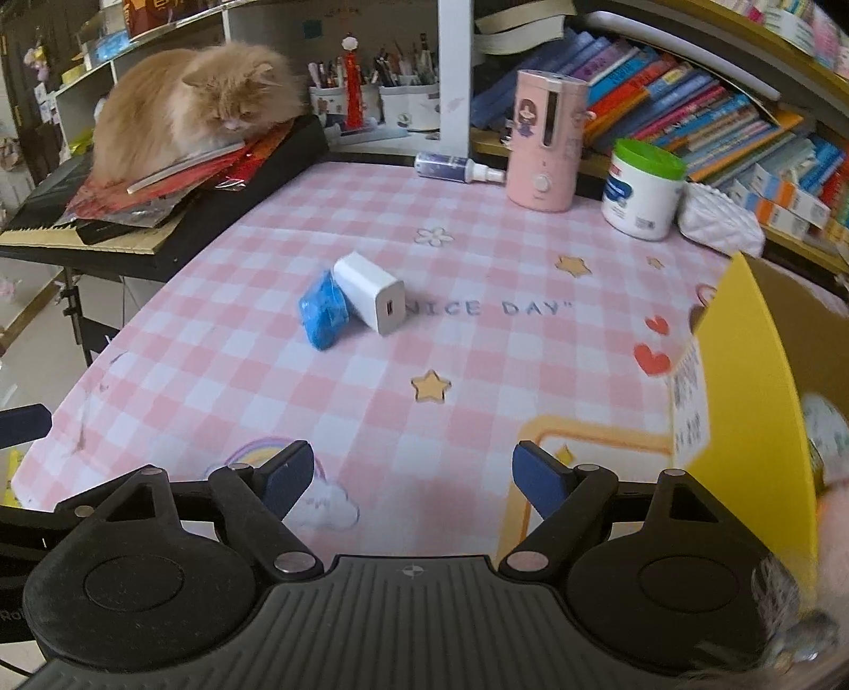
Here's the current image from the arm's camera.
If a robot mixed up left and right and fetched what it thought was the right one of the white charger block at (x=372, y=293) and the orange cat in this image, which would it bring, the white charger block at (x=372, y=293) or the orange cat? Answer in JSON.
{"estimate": "the orange cat"}
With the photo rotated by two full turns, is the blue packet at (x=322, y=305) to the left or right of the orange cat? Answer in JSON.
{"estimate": "right"}
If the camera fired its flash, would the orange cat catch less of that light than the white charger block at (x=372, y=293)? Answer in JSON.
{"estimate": "yes"}
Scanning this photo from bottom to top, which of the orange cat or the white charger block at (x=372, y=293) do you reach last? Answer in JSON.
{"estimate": "the orange cat"}
